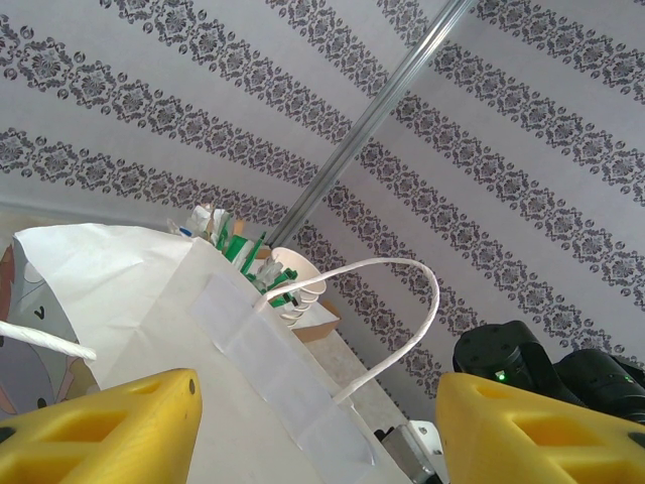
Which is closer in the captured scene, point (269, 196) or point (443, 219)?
point (443, 219)

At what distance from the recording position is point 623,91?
0.70 metres

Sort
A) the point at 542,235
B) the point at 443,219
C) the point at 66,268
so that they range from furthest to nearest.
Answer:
the point at 443,219 → the point at 542,235 → the point at 66,268

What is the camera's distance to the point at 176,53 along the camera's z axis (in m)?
0.59

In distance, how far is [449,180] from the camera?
85.4cm

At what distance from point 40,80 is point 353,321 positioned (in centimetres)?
74.3

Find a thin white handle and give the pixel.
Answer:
(434, 304)

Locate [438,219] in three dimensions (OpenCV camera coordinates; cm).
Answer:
(26.8, -5.7, 86.1)

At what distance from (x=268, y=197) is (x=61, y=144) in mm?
462

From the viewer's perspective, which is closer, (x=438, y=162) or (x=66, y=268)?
(x=66, y=268)

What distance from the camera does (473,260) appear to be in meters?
0.81

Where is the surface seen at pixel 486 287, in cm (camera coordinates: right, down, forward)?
(34.3, 8.5, 79.5)

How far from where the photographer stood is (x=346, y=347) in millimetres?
864

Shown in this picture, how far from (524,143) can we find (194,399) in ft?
2.79

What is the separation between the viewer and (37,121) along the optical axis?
1.760 feet

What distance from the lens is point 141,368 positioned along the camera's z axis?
0.905 ft

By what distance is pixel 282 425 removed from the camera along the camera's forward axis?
251 millimetres

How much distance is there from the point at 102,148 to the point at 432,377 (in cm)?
75.9
